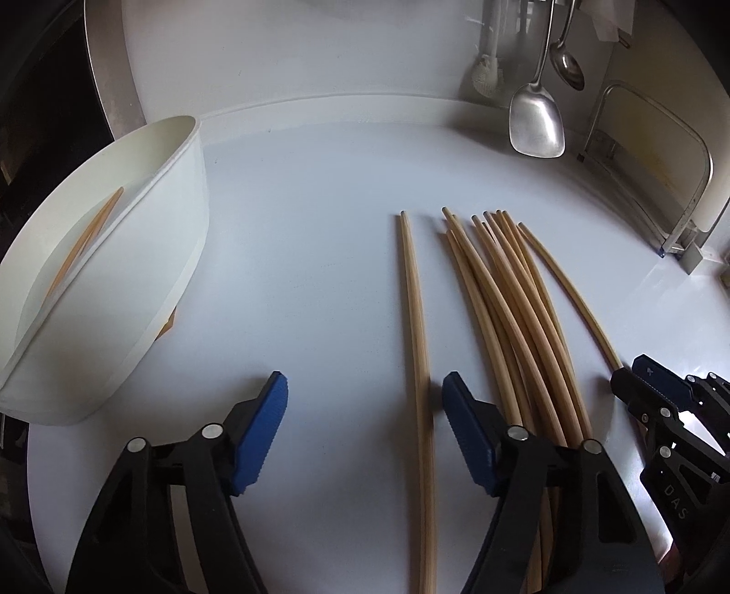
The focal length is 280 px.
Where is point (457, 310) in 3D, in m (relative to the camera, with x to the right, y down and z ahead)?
(0.051, 0.003, 0.149)

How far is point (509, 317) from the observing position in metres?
0.134

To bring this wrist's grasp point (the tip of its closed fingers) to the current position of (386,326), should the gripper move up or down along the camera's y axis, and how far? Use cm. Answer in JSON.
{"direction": "up", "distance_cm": 2.4}

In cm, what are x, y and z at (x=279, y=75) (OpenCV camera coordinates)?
(-10.6, -28.6, 25.1)

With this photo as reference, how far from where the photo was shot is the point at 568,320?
145 mm

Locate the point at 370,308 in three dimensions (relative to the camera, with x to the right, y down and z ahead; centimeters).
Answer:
(0.3, 0.1, 14.9)

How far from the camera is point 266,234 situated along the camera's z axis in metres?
0.183

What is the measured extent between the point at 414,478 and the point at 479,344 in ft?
0.244

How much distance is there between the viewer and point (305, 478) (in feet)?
0.329

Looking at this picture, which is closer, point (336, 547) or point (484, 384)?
point (336, 547)

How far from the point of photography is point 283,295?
153mm

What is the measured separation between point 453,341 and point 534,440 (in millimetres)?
75

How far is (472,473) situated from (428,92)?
39.7cm

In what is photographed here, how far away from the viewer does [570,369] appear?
11.5 cm

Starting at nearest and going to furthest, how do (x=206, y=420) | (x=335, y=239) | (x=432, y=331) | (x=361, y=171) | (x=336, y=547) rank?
(x=336, y=547)
(x=206, y=420)
(x=432, y=331)
(x=335, y=239)
(x=361, y=171)

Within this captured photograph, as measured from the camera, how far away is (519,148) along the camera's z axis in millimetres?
258

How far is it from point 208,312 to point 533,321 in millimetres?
182

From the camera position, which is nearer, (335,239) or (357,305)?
(357,305)

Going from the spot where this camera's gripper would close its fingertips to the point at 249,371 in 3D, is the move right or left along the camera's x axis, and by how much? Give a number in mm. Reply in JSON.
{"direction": "left", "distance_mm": 56}

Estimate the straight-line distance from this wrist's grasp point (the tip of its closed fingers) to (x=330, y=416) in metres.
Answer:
0.025

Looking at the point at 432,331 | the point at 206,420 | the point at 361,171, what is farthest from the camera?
the point at 361,171

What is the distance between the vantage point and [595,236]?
0.642ft

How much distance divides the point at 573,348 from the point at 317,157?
270 millimetres

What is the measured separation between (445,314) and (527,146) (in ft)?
0.879

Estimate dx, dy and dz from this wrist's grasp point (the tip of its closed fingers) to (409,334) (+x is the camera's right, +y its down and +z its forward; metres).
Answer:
(0.023, -0.020, 0.010)

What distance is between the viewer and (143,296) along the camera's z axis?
105 millimetres
